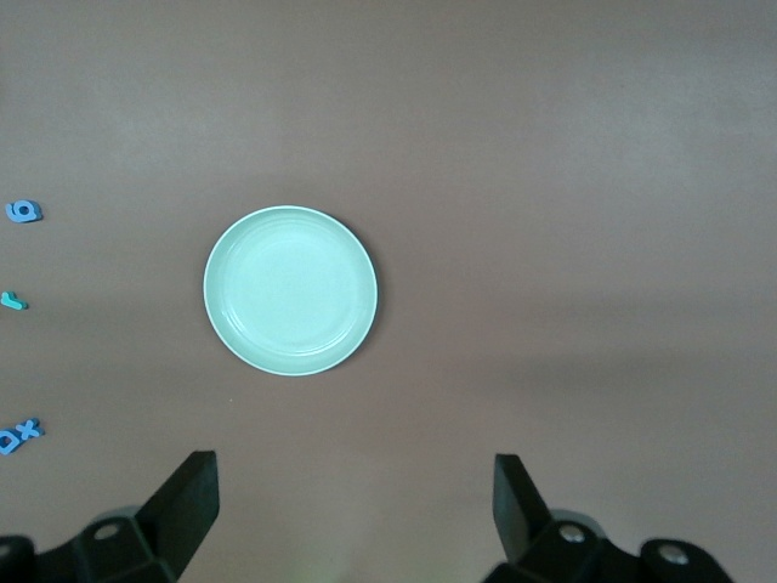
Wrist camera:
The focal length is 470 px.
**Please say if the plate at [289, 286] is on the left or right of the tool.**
Looks like left.

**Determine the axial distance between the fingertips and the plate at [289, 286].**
Still 0.398 meters.

